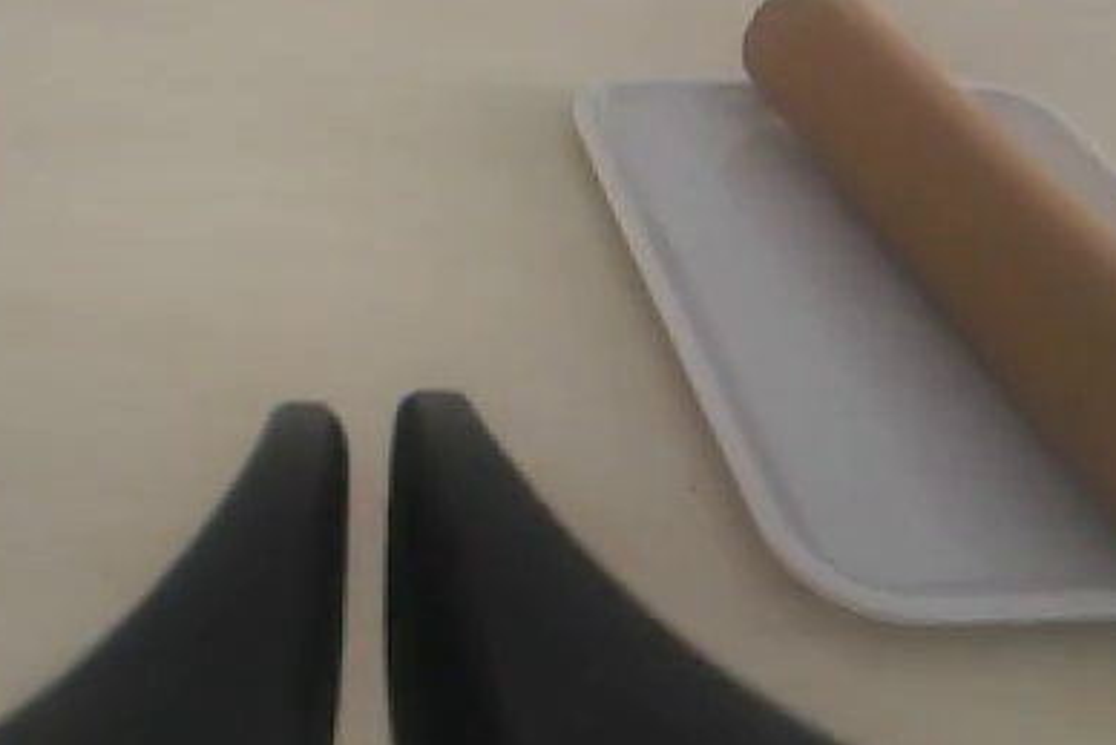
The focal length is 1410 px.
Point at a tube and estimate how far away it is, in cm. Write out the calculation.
Pixel: (1008, 257)
Edges: (962, 335), (1096, 218)
Apparent span = √((1096 − 962)² + (335 − 218)²) = 178 px
Actual span ≈ 4.8 cm
Depth = focal length × actual span / apparent span = 1410 × 4.8 / 178 = 38.0 cm
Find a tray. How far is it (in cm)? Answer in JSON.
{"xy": [766, 306], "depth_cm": 43.7}
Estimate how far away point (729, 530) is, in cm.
36.1
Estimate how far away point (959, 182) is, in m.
0.429
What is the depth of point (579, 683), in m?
0.073
